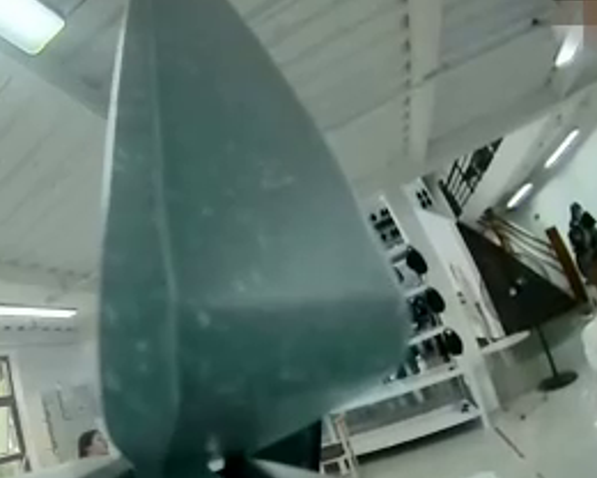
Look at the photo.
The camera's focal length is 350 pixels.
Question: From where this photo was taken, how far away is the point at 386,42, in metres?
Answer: Estimated at 2.44 m.

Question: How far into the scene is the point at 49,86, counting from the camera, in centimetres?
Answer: It's 123 cm away.

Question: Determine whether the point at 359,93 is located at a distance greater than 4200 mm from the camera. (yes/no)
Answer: No

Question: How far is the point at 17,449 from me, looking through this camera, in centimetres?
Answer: Looks like 303 cm.

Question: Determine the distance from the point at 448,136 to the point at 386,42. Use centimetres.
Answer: Just about 208 cm.

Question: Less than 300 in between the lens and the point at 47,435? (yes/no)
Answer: Yes

